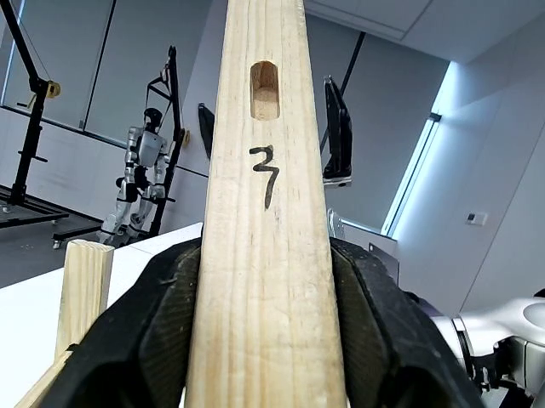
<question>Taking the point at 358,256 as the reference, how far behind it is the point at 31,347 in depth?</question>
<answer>Around 12.2 inches, I think.</answer>
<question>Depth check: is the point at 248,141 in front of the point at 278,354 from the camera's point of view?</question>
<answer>no</answer>
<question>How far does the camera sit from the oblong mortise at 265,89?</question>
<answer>Maybe 4.2 inches.</answer>
